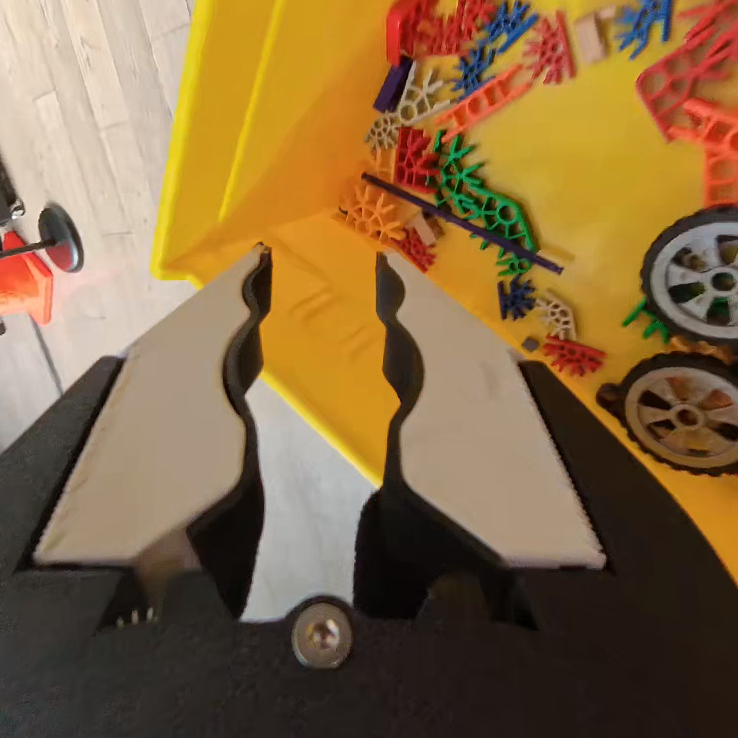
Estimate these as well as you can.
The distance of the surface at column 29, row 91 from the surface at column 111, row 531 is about 77.1 inches.
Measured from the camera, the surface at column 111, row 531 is 2.6 inches away.
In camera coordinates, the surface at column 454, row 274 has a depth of 9.1 inches.
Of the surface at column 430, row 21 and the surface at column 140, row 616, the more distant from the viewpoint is the surface at column 430, row 21.
